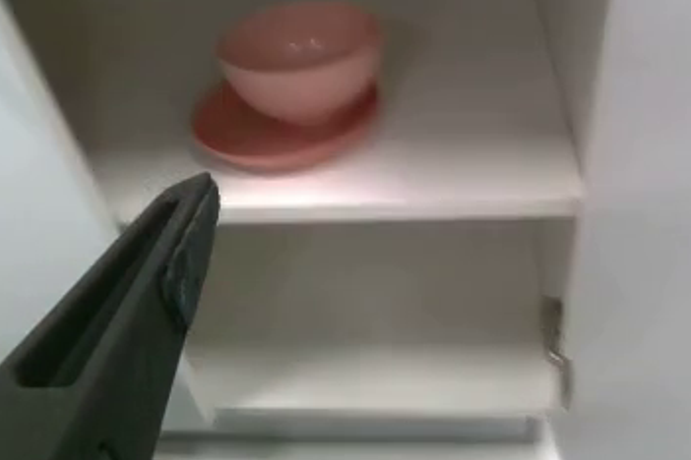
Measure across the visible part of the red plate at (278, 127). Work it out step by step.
Real span ≈ 15.3 cm
Endpoints: (193, 127), (369, 127)
Span in pixels = 369 − 193 = 176 px
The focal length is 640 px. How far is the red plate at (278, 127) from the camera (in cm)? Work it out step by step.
Distance from the camera = focal length × real span ÷ span in pixels = 640 × 15.3 ÷ 176 = 55.6 cm
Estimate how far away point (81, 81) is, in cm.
65.3
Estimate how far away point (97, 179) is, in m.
0.539
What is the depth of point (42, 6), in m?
0.769
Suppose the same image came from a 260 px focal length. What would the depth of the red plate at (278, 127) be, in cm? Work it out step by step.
Distance from the camera = focal length × real span ÷ span in pixels = 260 × 15.3 ÷ 176 = 22.6 cm
